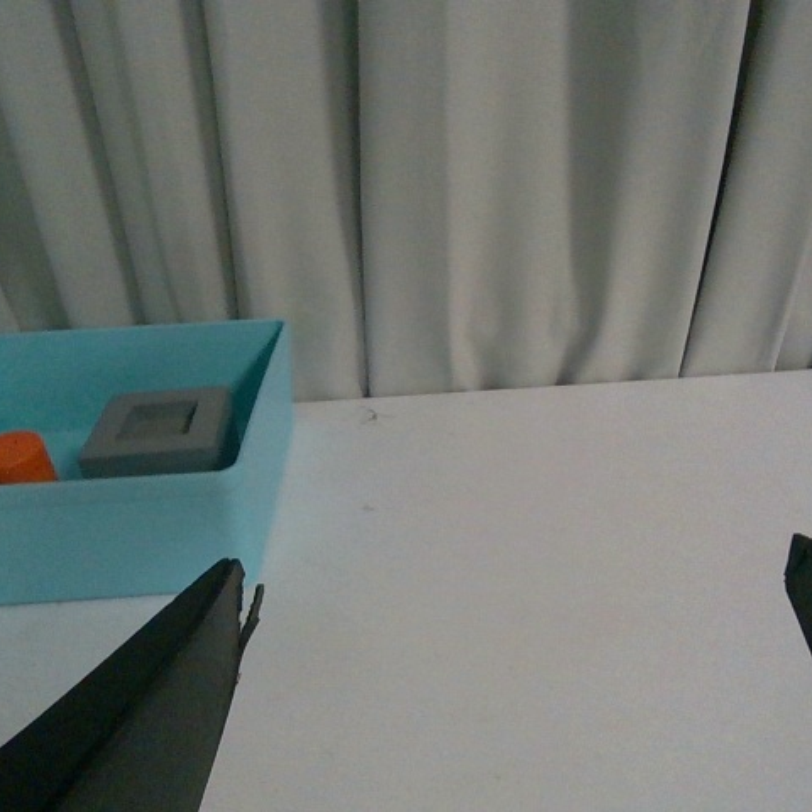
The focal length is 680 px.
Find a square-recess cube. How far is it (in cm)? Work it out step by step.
Pixel: (175, 430)
Opposite edges: (90, 436), (229, 428)
Size in the image = sqrt((229 - 90)**2 + (436 - 428)**2) = 139 px
Physical size ~ 9.4 cm
Distance = focal length * physical size / size in the image = 680 * 9.4 / 139 = 46.0 cm
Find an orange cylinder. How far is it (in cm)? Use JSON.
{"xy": [10, 457], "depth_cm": 45.1}
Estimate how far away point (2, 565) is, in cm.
42.2
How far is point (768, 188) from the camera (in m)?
0.58
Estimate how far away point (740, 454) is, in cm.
58.2
